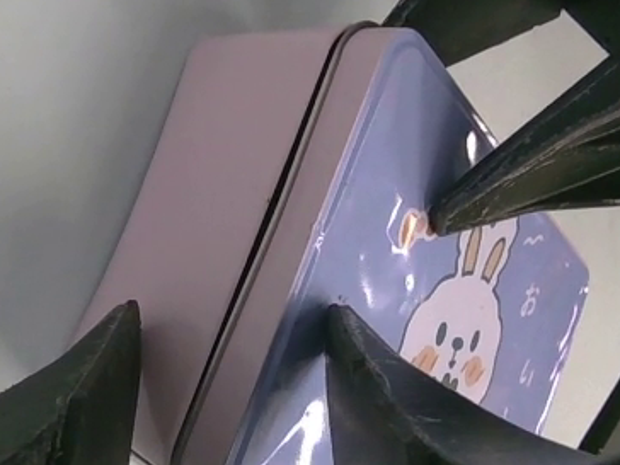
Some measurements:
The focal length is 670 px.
Query: What distance separates point x=28, y=409 from the lid @ x=406, y=256 (inches)? Number only.
Result: 4.0
Query: Is it the lid @ x=406, y=256 or point x=53, y=394 that's closer to the camera?
Result: point x=53, y=394
Query: How much distance separates the camera from point x=375, y=370 (inches)? Number only.
Result: 4.1
Query: Camera distance of point x=370, y=244 (inches)? Number only.
Result: 5.9
Query: Check whether the distance from the camera to point x=390, y=2 exceeds 4 inches.
Result: Yep
Query: Which is closer: point x=121, y=101, point x=28, y=409?
Result: point x=28, y=409
Query: Taking depth into account, what's the distance between point x=390, y=2 and point x=375, y=370 (inches)? Number only.
Result: 6.8
